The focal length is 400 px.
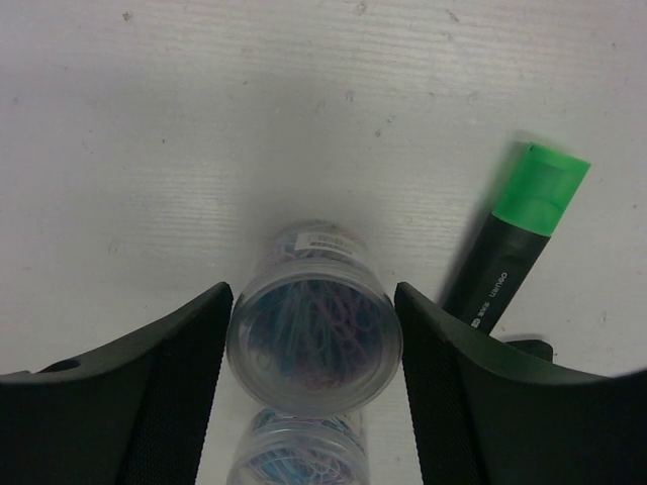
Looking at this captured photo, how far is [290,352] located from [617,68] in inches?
6.47

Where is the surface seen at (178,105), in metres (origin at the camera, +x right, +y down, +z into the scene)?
(-0.059, -0.055, 0.153)

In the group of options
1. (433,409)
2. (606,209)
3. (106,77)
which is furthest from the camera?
(606,209)

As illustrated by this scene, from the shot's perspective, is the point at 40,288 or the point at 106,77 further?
the point at 40,288

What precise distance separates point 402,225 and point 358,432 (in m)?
0.09

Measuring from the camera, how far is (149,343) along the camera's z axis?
8.4cm

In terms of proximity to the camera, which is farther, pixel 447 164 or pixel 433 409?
pixel 447 164

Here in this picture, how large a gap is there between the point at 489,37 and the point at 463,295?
0.10 metres

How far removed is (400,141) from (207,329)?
0.10 m

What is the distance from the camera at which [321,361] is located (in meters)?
0.13

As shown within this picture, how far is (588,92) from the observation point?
0.508 ft

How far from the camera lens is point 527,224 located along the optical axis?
157mm

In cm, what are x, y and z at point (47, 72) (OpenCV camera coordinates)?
(-10.7, -6.6, 14.7)

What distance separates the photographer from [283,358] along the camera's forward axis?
0.423 ft

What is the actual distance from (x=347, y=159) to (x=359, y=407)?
0.311 feet

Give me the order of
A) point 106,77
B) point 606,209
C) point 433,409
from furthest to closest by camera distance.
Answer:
point 606,209
point 106,77
point 433,409

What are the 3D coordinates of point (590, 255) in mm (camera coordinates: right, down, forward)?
(120, 4, 180)

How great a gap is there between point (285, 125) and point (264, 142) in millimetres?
11

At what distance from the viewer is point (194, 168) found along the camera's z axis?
16.1 centimetres

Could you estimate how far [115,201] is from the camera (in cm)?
16.5

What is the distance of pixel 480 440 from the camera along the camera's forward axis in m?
0.07

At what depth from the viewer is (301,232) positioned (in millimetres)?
161

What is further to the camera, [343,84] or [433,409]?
[343,84]
